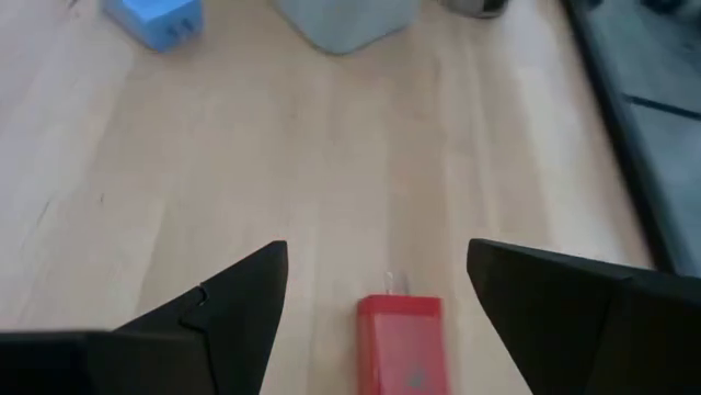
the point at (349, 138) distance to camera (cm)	27
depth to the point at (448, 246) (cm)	25
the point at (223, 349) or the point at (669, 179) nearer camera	point at (223, 349)
